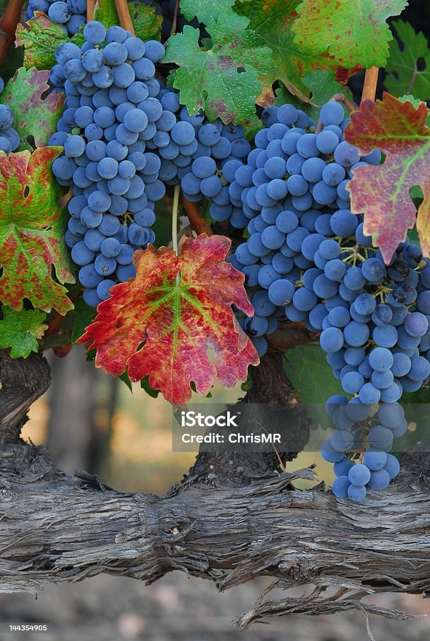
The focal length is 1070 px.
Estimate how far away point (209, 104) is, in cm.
56.1
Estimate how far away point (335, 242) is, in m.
0.528
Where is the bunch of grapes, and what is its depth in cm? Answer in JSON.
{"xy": [109, 152], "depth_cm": 54.8}
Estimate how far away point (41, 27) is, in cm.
56.8
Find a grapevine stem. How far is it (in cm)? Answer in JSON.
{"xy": [175, 218], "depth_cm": 57.6}
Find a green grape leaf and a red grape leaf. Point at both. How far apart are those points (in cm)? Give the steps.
Green grape leaf: pixel (220, 69), depth ≈ 56.0 cm
Red grape leaf: pixel (176, 321), depth ≈ 56.0 cm
Gap in the image plane ≈ 13.4 cm
Depth gap = 56.0 − 56.0 = 0.0 cm
Straight-line distance = √(gap in the image plane² + depth gap²) = √(13.4² + 0.0²) = 13.4 cm
